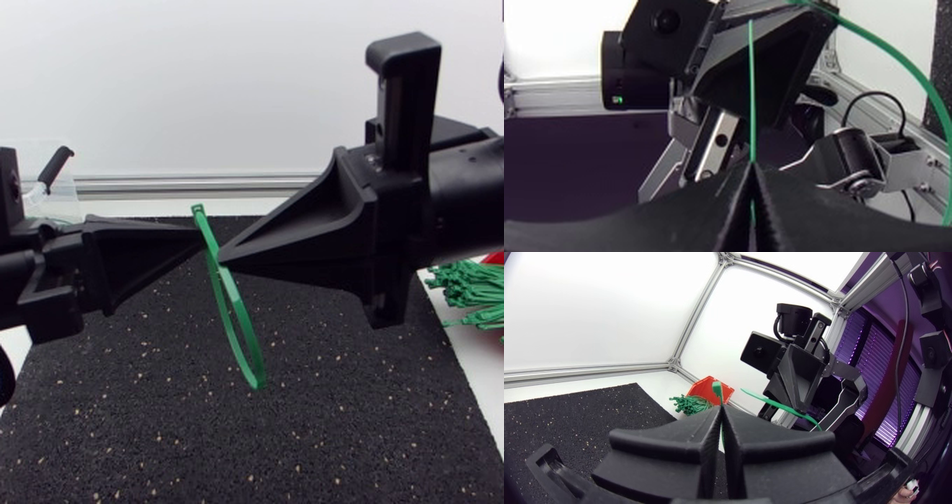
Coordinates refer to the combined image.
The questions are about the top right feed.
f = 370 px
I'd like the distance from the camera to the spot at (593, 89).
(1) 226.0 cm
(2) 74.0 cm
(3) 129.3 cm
2
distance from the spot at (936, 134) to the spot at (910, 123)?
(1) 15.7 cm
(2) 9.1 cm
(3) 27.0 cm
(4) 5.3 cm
4
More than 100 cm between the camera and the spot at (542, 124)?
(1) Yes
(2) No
1
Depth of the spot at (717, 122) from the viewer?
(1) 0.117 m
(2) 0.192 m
2
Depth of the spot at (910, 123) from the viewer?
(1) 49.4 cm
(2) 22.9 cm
1
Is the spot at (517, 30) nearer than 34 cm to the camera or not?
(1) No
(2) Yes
1
